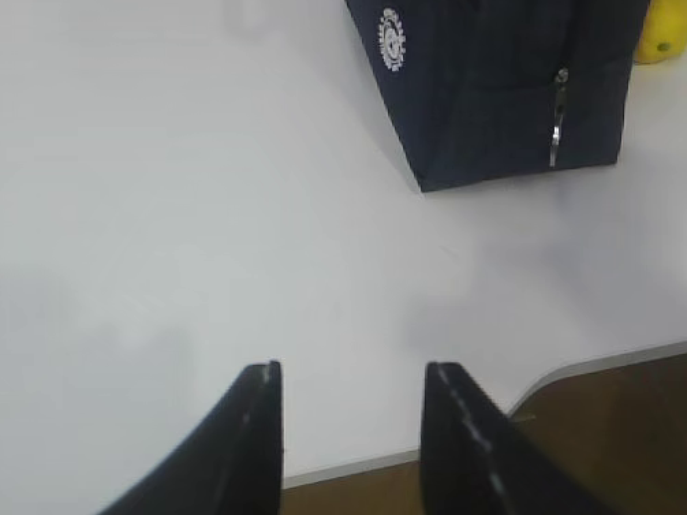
By how much, and which way, is the lunch bag seen at (504,52) off to the side of the gripper?
A. 7.5 cm to the right
B. 7.5 cm to the left
Answer: A
By how much, and which way, is the lemon seen at (667,21) off to the side of the gripper?
A. 21.3 cm to the right
B. 21.3 cm to the left
Answer: A
How far must the jaws travel forward to reach the level of the lemon seen at (667,21)?
A. 80.5 cm
B. 17.5 cm
C. 37.5 cm
D. 172.7 cm
Answer: C
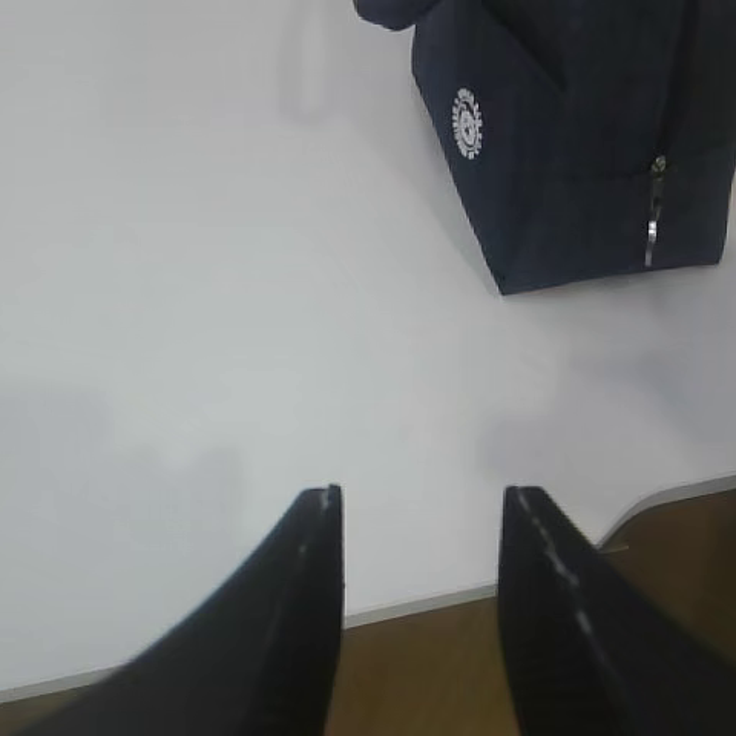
By how much, and which way, is the bag seen at (592,124) off to the side of the gripper?
A. 7.4 cm to the left
B. 7.4 cm to the right
Answer: B
How far must the jaws travel forward to reach the level of the bag seen at (592,124)?
A. 11.0 cm
B. 23.5 cm
Answer: B
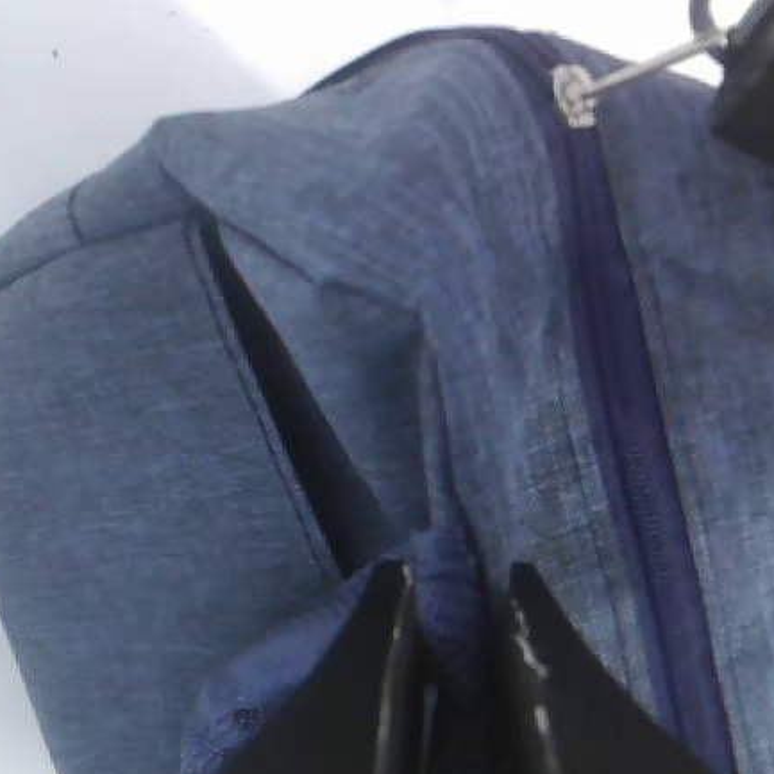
By how much, and which way, is the slider seen at (576,92) off to the side of the gripper?
Answer: 1.8 cm to the right.
How far must the jaws travel forward to reach the level of the slider seen at (576,92)?
A. 2.2 cm
B. 4.1 cm
C. 0.6 cm
D. 1.2 cm
Answer: B
